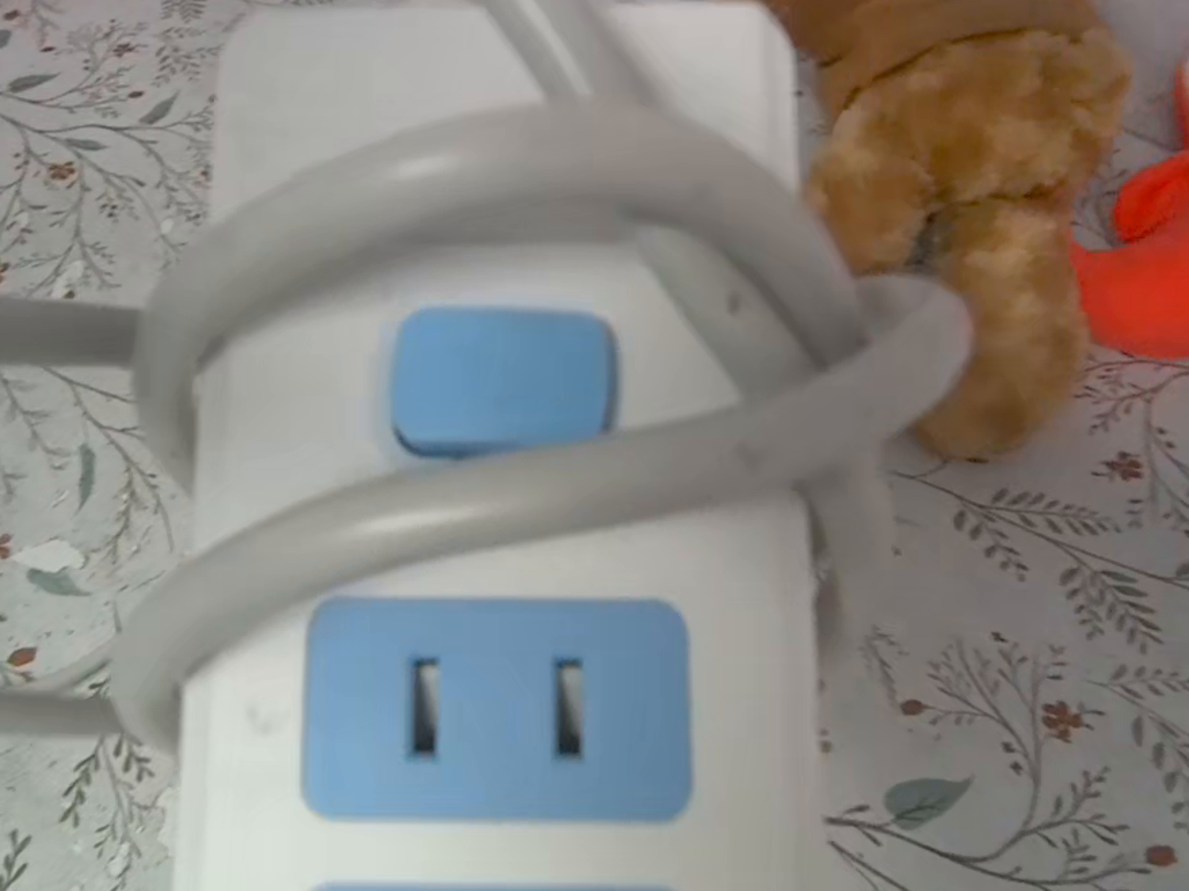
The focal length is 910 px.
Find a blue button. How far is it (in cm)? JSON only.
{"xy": [501, 377], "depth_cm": 7.9}
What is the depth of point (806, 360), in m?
0.08
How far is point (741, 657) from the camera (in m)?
0.08
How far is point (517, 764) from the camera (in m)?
0.08
